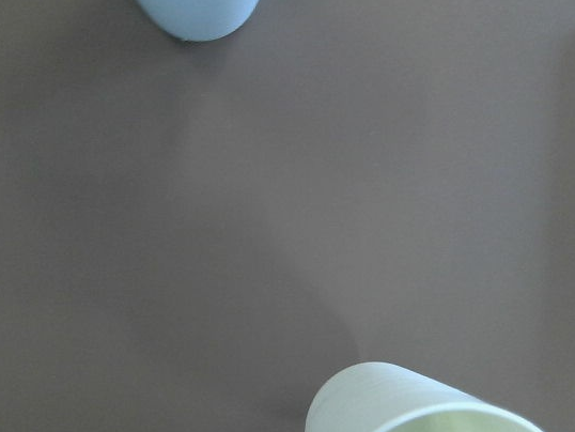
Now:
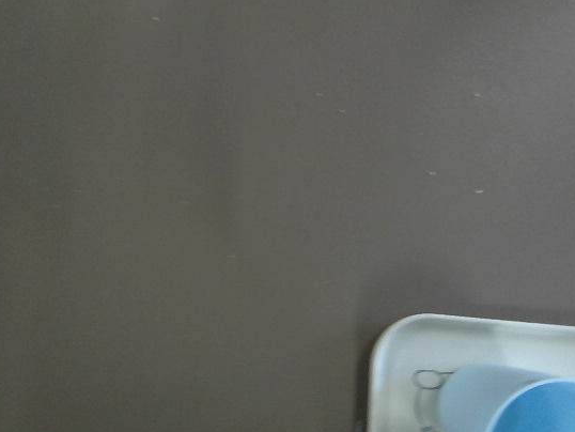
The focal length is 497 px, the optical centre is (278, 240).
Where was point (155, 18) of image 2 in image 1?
out of view
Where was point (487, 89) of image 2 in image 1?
out of view
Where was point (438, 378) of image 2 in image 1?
out of view
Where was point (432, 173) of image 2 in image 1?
out of view
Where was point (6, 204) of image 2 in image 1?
out of view
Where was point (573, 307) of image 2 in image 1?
out of view
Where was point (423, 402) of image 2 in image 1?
out of view
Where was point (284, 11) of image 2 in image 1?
out of view
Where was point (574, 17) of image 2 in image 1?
out of view
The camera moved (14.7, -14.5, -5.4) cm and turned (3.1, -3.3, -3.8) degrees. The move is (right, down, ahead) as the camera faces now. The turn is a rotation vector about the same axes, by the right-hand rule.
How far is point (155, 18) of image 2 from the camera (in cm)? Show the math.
In image 1: out of view, so can't triangulate
Depth ≈ 30.6 cm
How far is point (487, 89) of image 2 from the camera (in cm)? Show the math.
In image 1: out of view, so can't triangulate
Depth ≈ 31.6 cm
